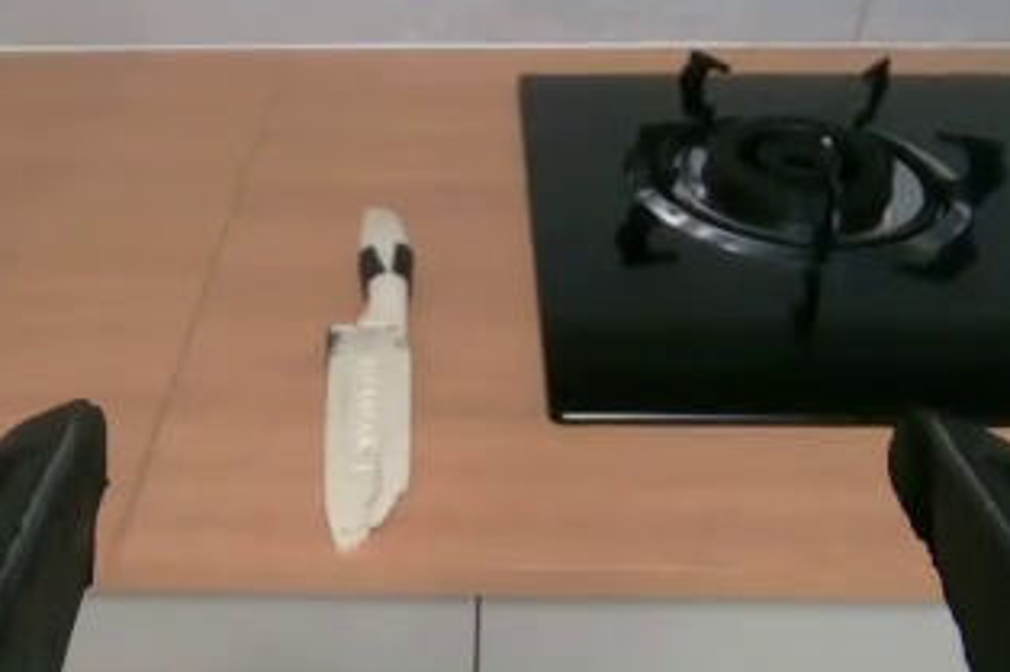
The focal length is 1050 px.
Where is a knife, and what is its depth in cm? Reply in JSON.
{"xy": [368, 413], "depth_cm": 50.2}
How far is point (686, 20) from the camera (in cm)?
88.5
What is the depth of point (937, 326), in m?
0.572
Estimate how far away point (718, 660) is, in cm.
51.4
